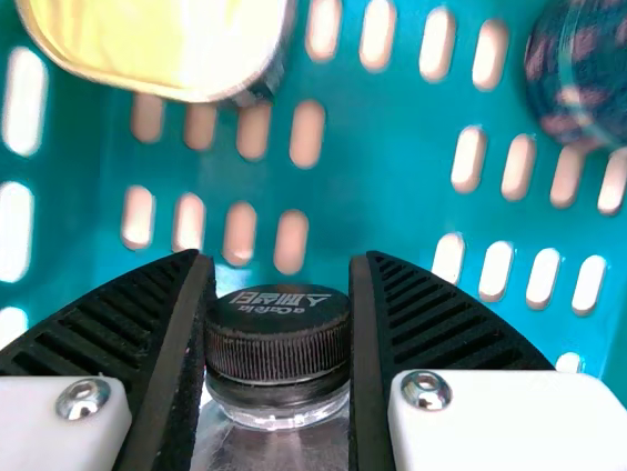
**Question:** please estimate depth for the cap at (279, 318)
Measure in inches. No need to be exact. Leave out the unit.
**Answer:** 4

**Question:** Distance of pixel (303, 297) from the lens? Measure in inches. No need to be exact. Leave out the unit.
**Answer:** 5

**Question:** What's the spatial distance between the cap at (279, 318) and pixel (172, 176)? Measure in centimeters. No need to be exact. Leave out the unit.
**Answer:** 7

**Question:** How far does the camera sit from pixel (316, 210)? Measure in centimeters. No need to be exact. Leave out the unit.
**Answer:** 15

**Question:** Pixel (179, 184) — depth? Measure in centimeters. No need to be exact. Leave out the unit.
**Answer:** 14

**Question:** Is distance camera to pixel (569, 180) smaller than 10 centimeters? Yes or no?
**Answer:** No

